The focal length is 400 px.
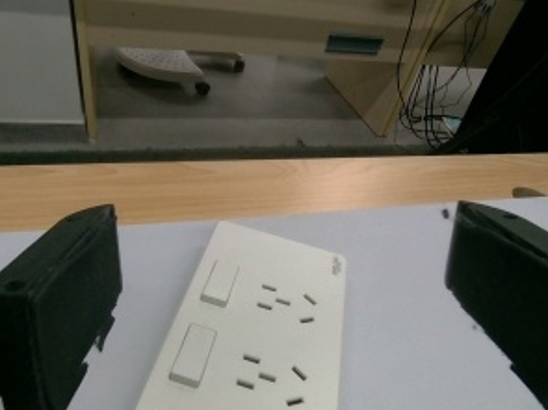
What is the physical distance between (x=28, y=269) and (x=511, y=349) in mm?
91

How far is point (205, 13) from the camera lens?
1.23 m

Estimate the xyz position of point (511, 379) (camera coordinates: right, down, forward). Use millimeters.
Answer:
(138, 102, 247)

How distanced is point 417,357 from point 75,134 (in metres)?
1.42

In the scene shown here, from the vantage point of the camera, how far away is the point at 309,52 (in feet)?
4.62

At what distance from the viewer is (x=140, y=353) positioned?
0.21 metres

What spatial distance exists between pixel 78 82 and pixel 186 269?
122.5 centimetres

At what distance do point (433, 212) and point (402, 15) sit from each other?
4.127 feet

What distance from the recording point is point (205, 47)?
1304 mm

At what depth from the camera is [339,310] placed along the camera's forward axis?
0.739 ft

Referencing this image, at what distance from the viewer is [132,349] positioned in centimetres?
20.6

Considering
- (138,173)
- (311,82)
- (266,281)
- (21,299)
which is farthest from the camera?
(311,82)

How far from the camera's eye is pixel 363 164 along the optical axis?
0.43 meters

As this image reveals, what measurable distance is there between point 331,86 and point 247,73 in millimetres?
439

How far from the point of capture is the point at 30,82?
1.19 meters

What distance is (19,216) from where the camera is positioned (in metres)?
0.28

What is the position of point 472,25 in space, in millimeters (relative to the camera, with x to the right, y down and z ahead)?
(697, -636, 1469)

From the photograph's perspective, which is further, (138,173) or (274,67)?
(274,67)

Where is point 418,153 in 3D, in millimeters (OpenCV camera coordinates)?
(604, -219, 1747)

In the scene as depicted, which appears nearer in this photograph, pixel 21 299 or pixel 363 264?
pixel 21 299

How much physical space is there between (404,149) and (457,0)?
57.8 cm

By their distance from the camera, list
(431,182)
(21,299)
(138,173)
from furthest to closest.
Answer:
(431,182)
(138,173)
(21,299)

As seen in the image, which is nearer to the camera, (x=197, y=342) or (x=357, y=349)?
(x=197, y=342)
